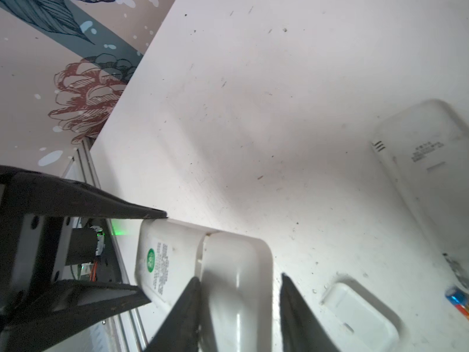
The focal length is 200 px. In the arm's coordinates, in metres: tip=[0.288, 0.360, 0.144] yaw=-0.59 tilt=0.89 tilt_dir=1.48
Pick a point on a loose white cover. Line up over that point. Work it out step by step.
Loose white cover: pixel (359, 314)
Going straight down, the gripper lands at: (239, 285)
Error right in the picture ≈ 0.043 m
Error up in the picture ≈ -0.041 m
Picture right, in the arm's axes = (cos(yaw), sin(yaw)) = (cos(-0.59), sin(-0.59)) = (0.831, -0.556)
Picture up, in the arm's axes = (-sin(yaw), cos(yaw)) = (0.556, 0.831)
Move = error right × picture right + error up × picture up = 0.043 × (0.831, -0.556) + (-0.041) × (0.556, 0.831) = (0.013, -0.058) m
Target = tip + move = (0.288, 0.360) + (0.013, -0.058) = (0.301, 0.302) m
Distance to move = √(0.013² + (-0.058)²) = 0.059 m
Lined up before the move (within 0.02 m)? 0.059 ≥ 0.02, so no
